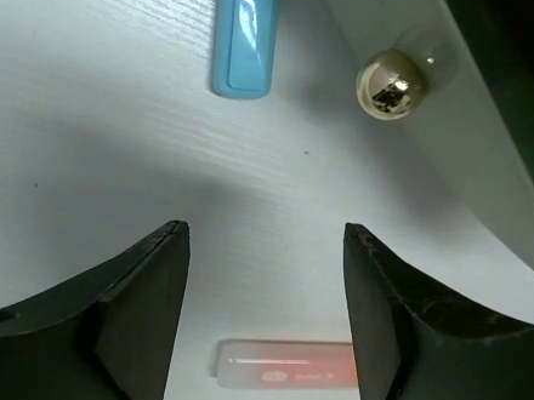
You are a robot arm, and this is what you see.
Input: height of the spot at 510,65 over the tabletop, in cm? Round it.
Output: Relative to the tabletop, the height of the spot at 510,65 is 5 centimeters.
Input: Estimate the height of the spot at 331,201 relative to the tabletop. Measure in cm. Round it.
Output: Measured up from the tabletop, the spot at 331,201 is at 0 centimeters.
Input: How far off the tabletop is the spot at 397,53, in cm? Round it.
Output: Measured up from the tabletop, the spot at 397,53 is at 6 centimeters.
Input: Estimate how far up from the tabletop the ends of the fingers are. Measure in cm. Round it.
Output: To bring its tips level with the tabletop, the hand must descend 7 centimeters.
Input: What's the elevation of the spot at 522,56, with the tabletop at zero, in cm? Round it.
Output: The spot at 522,56 is 5 centimeters above the tabletop.
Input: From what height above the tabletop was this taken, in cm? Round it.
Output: The lens's height over the tabletop is 20 centimeters.
